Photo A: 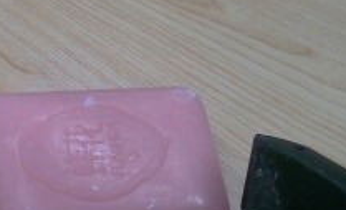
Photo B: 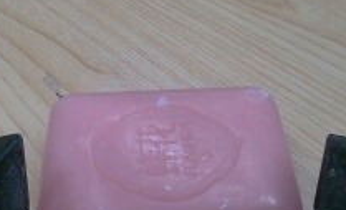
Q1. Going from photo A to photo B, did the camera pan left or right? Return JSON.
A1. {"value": "left"}

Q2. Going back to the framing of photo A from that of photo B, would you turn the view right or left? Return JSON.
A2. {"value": "right"}

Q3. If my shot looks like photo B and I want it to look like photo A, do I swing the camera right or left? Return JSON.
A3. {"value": "right"}

